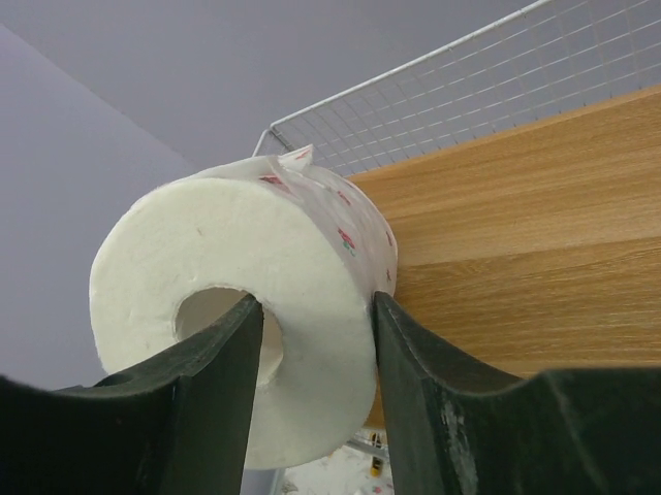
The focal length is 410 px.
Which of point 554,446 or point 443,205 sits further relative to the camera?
point 443,205

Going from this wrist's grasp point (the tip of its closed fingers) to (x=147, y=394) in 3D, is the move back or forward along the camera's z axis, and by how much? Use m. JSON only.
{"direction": "back", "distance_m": 0.090}

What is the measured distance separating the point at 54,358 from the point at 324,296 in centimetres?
56.8

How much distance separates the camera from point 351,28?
1.564 feet

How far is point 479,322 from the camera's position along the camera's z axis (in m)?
0.20

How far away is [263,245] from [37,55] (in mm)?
686

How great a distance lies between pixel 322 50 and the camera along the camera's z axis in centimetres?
50.8

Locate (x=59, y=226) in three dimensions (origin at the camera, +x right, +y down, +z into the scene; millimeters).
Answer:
(-394, -34, 578)

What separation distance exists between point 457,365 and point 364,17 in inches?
18.89

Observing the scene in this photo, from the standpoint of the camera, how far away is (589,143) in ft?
0.71

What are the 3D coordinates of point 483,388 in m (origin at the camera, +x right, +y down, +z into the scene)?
(0.025, 0.023, 0.066)

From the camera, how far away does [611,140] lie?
0.691 feet

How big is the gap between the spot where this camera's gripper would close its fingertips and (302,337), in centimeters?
1.4

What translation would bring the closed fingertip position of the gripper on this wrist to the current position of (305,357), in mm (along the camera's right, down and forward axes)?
(-4, 19, -4)

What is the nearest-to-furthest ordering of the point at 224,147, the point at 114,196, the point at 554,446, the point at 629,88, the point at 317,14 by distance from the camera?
the point at 554,446, the point at 629,88, the point at 317,14, the point at 114,196, the point at 224,147

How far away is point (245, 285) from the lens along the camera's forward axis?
5.64 inches

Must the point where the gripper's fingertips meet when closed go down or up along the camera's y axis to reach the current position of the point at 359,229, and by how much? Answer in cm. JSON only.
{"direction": "up", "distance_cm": 2.8}

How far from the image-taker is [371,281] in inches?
6.31

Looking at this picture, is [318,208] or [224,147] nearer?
[318,208]

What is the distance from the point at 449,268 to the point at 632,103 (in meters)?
0.13

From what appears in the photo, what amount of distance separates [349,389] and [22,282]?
569 mm

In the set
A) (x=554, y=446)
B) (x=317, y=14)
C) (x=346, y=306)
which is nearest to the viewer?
(x=554, y=446)

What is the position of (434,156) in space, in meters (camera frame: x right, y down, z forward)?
(0.072, -0.067, 0.289)

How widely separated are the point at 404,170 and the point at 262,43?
0.34 metres

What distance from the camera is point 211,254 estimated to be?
14.3 cm

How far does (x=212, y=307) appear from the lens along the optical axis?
16.7 centimetres

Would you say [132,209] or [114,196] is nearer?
[132,209]
